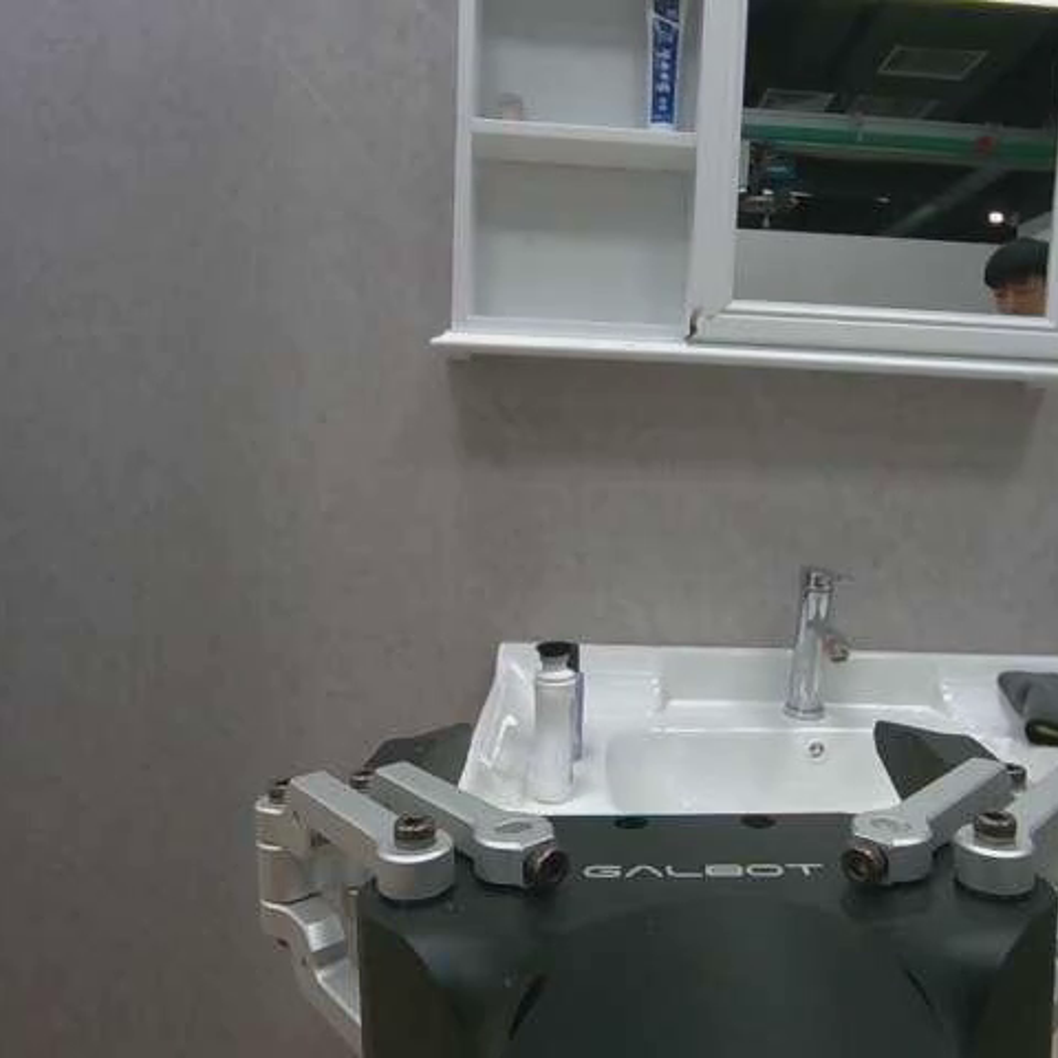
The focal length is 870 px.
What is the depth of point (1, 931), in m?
1.146
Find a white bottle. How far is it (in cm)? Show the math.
Pixel: (554, 684)
Opposite edges: (548, 801), (557, 658)
Apparent size = √((557 - 548)² + (801 - 658)²) = 143 px
Physical size ≈ 12.9 cm
Depth = focal length × physical size / apparent size = 870 × 12.9 / 143 = 78.5 cm
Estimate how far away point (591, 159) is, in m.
1.023
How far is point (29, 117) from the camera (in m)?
1.017
